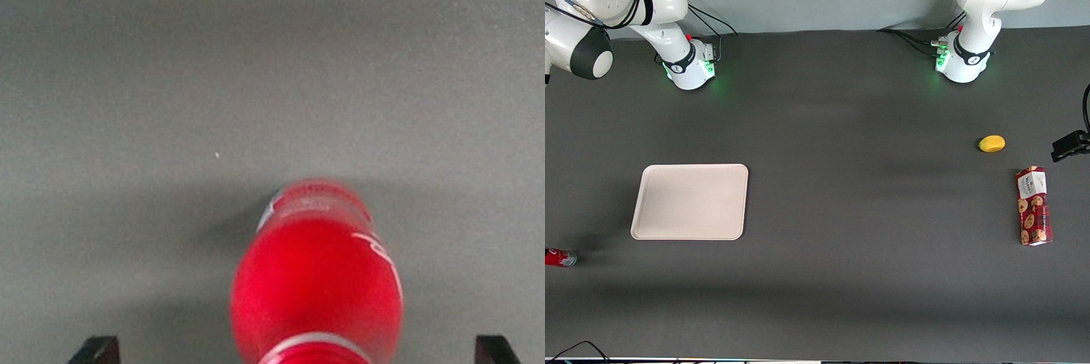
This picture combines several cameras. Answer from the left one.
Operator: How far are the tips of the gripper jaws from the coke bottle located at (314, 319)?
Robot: 1.5cm
